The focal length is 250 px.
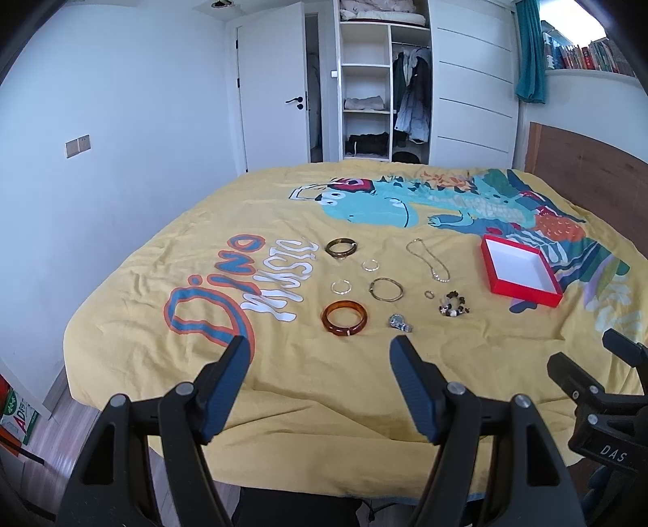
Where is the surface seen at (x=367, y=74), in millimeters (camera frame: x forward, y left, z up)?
(1554, -384, 1648)

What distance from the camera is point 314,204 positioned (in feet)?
2.733

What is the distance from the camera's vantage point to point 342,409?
28.2 cm

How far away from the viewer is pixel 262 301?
442 mm

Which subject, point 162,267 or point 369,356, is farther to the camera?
point 162,267

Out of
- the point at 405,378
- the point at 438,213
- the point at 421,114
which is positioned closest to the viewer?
the point at 405,378

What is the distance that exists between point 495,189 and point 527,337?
101.8 centimetres

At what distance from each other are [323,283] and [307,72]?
6.490ft

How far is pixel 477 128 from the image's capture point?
1330 mm

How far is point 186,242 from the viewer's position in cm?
67.0

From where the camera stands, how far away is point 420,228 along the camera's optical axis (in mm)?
680

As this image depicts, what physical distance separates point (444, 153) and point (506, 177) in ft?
2.060

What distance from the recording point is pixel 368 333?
0.389 meters

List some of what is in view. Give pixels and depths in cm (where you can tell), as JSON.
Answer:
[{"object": "dark bangle", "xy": [341, 247]}, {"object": "bed", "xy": [283, 202], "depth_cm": 85.6}, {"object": "white door", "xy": [271, 89], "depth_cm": 173.8}, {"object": "wooden headboard", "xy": [587, 170]}, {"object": "gold hoop bangle", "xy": [387, 289]}, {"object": "open red box", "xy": [520, 271], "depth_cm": 49.8}]

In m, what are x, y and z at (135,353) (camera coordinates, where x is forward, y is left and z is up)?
(0.340, 0.336, -0.145)

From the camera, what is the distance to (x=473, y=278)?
19.43 inches

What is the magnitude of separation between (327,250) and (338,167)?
0.857 meters

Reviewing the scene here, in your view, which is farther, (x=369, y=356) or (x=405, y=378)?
(x=369, y=356)
